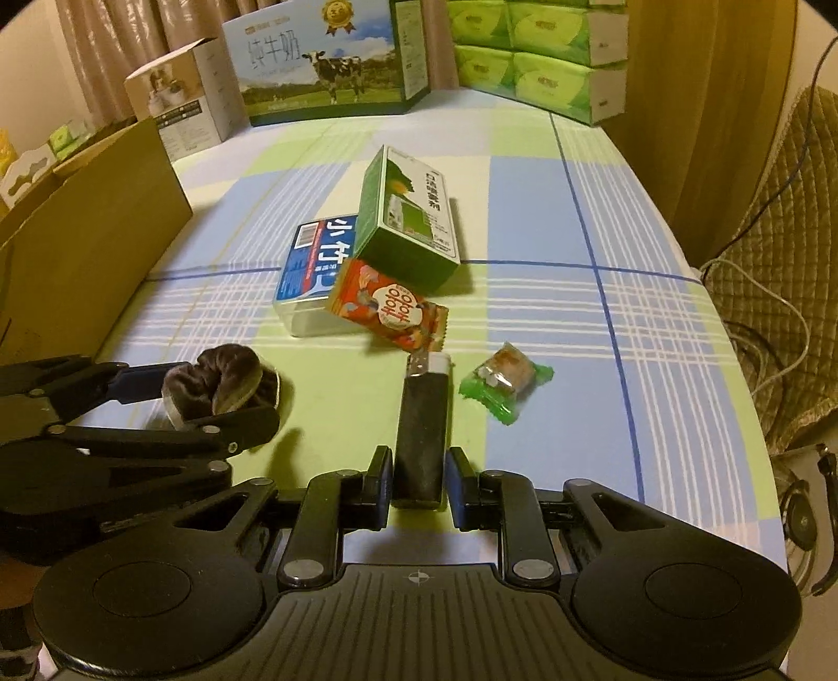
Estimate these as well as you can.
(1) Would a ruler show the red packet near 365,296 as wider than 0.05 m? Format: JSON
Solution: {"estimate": false}
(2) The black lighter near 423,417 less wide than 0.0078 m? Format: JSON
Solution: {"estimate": false}
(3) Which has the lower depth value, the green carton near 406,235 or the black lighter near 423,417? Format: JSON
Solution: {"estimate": "black lighter"}
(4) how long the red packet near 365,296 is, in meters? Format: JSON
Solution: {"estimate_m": 0.068}
